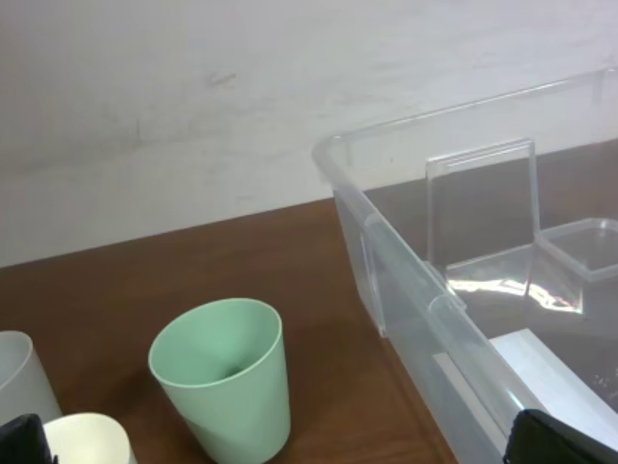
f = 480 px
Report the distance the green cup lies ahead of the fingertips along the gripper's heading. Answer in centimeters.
19.0

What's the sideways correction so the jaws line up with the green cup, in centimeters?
4.5 to the left

